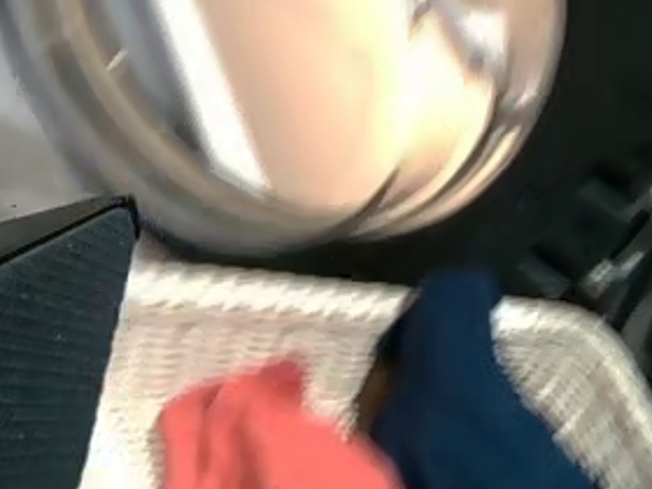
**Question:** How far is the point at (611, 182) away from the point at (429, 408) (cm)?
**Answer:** approx 14.0 cm

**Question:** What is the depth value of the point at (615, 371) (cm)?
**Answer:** 47.8 cm.

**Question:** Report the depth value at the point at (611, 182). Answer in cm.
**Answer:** The camera is 42.8 cm from the point at (611, 182).

